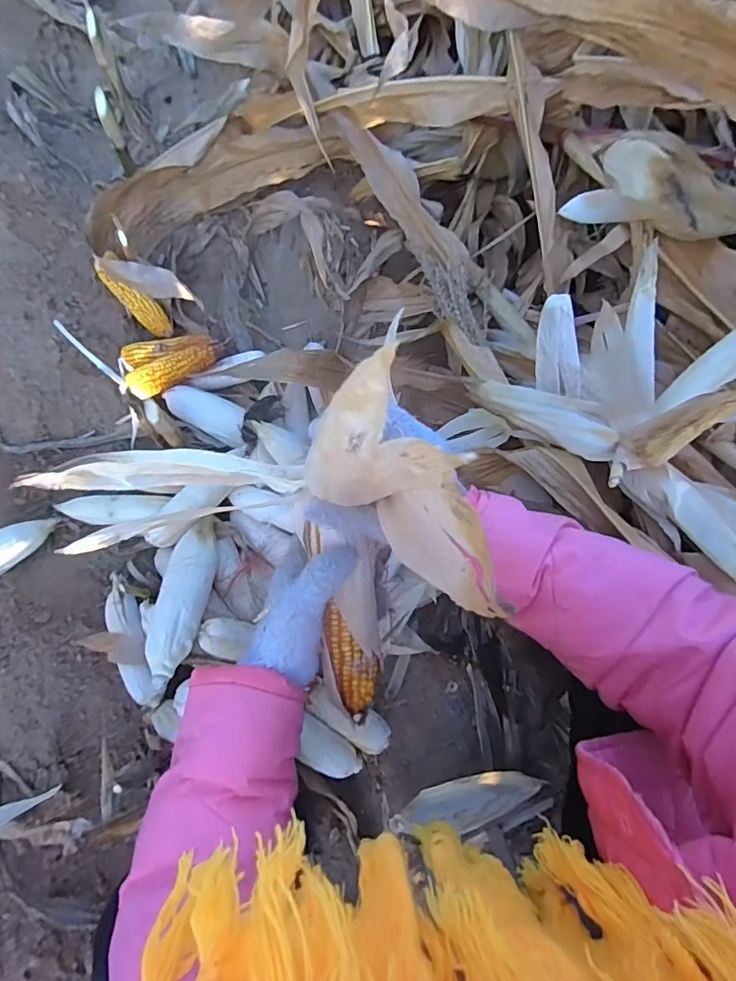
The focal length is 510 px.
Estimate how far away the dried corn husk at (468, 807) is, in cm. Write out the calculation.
Edge pixels: (391, 828), (545, 783)
Physical span ≈ 23.0 cm
Span in pixels = √((545 - 391)² + (828 - 783)²) = 160 px
Depth = focal length × physical span / span in pixels = 510 × 23.0 / 160 = 73.3 cm
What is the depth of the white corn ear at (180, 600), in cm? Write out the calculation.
Edge pixels: (210, 517), (155, 681)
Physical span ≈ 24.8 cm
Span in pixels = √((210 - 155)² + (681 - 517)²) = 173 px
Depth = focal length × physical span / span in pixels = 510 × 24.8 / 173 = 73.1 cm
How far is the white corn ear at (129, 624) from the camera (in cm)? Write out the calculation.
Edge pixels: (113, 574), (149, 706)
Physical span ≈ 20.3 cm
Span in pixels = √((149 - 113)² + (706 - 574)²) = 137 px
Depth = focal length × physical span / span in pixels = 510 × 20.3 / 137 = 75.6 cm
